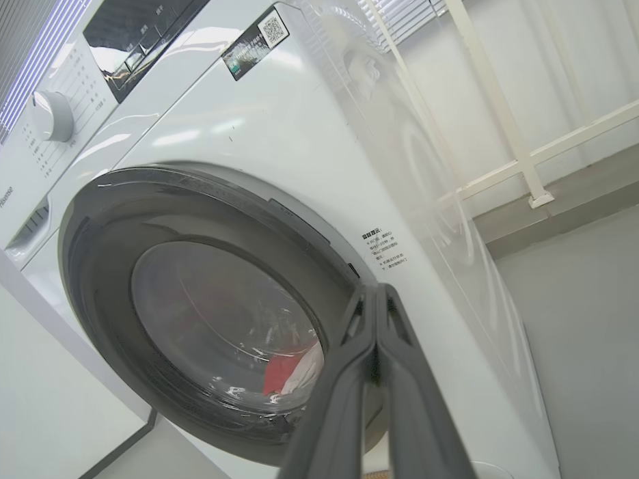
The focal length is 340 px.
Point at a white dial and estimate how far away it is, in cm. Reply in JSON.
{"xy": [51, 108], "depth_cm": 35.6}
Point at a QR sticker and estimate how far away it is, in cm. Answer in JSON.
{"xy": [273, 29], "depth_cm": 27.3}
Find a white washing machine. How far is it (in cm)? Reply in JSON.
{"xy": [218, 184], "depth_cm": 30.4}
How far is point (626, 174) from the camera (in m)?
1.009
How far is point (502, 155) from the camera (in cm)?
120.7
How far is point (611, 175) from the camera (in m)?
1.054
